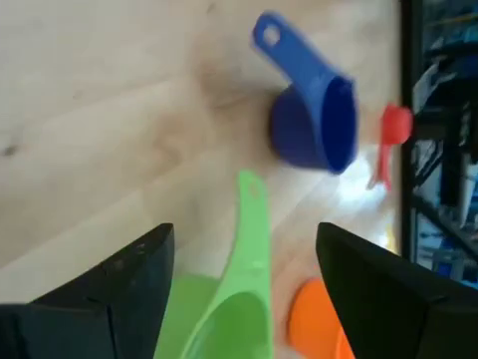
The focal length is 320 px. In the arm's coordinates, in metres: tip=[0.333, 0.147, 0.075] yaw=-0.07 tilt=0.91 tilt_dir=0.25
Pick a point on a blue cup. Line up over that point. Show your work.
Blue cup: pixel (314, 114)
Where the gripper would land: (113, 211)
Gap right in the image ≈ 0.119 m
Gap up in the image ≈ 0.053 m
Image right, in the arm's axes = (cos(yaw), sin(yaw)) = (cos(-0.07), sin(-0.07)) = (0.998, -0.070)
Image up, in the arm's axes = (-sin(yaw), cos(yaw)) = (0.070, 0.998)
Move = gap right × image right + gap up × image up = 0.119 × (0.998, -0.070) + 0.053 × (0.070, 0.998) = (0.122, 0.045) m
New position = tip + move = (0.333, 0.147) + (0.122, 0.045) = (0.455, 0.192) m
Distance to move = √(0.122² + 0.045²) = 0.130 m
Lined up before the move (within 0.02 m)? 0.130 ≥ 0.02, so no
